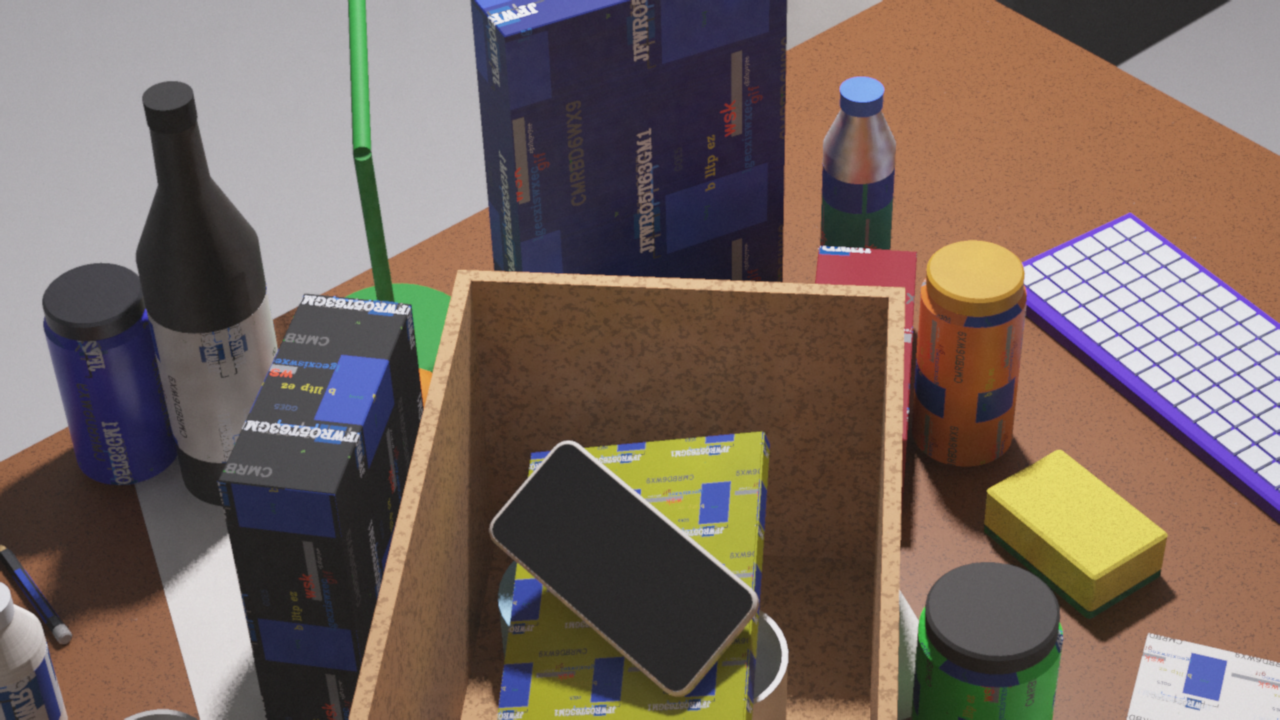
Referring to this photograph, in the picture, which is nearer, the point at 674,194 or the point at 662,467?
the point at 662,467

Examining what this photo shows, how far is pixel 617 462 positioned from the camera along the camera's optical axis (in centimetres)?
135.5

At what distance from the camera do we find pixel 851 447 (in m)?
1.433

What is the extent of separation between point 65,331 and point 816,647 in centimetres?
50.8

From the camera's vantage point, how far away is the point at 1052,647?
1.293 m

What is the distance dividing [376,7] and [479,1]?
1.788m

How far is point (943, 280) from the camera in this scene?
58.24 inches

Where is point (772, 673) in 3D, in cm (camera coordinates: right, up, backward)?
(7.6, -18.1, -136.2)

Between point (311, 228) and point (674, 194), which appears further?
point (311, 228)

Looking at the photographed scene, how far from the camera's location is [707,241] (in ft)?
5.415

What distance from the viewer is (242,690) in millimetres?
1433

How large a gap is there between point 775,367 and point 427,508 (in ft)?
0.807

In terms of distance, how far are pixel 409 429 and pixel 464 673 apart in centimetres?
15.0

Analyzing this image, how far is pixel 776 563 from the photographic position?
1496 millimetres

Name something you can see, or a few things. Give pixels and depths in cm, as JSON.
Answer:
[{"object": "box", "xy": [322, 497], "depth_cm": 126.0}, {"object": "phone", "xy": [624, 568], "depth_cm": 127.6}]

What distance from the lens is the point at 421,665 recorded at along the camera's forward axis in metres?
1.267

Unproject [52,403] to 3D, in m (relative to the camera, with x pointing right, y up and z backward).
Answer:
(-0.659, -0.049, -2.651)
